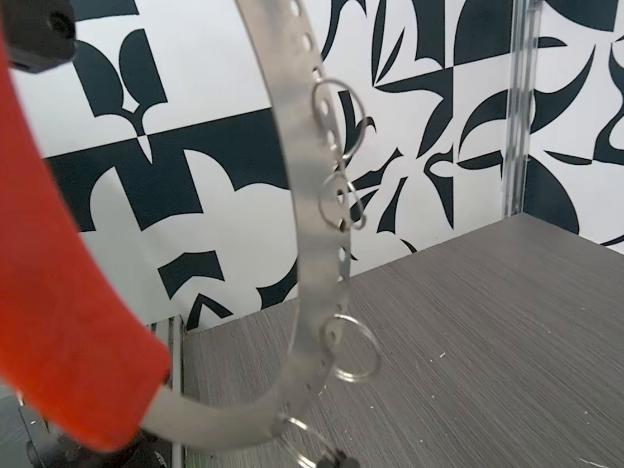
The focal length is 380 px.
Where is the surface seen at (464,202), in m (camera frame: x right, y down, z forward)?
(0.333, -0.062, 0.799)

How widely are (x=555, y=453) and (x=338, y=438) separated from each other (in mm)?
218

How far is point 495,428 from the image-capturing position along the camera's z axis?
371 mm

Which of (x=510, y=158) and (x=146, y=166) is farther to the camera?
(x=510, y=158)

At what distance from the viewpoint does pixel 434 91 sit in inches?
27.60

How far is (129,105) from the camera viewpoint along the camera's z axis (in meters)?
0.565

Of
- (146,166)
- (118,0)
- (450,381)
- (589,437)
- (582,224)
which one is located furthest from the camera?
(582,224)

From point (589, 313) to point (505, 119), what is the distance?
16.83 inches

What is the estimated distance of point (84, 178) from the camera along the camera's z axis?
22.78 inches

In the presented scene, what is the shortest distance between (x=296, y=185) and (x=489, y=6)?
76.0 centimetres

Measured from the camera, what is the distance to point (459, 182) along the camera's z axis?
2.559 ft

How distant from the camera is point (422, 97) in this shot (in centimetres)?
69.8

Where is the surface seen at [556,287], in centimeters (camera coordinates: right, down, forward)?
(37.9, 7.8, 54.9)

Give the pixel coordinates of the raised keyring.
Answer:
[325, 176]

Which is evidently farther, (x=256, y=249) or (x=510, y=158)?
(x=510, y=158)

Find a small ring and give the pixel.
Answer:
(307, 444)

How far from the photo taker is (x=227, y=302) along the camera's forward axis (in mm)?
711

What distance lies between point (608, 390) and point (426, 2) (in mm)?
601

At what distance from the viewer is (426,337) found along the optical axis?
51.2cm
